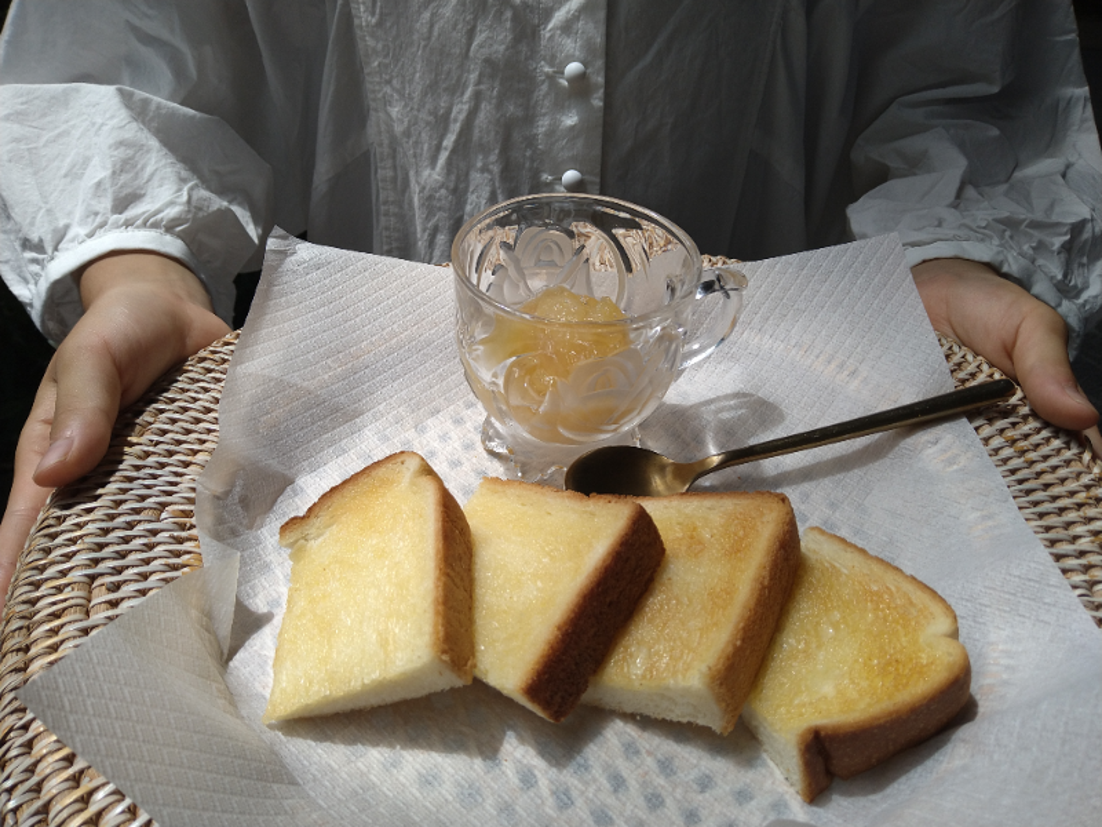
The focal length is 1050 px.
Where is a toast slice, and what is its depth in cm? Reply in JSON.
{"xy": [375, 596], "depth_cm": 31.2}
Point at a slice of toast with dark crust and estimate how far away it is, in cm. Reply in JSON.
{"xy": [856, 666], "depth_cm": 29.9}
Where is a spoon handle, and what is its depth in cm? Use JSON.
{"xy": [865, 426], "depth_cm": 37.8}
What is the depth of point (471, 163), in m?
0.50
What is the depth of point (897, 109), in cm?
51.5
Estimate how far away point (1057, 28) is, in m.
0.49
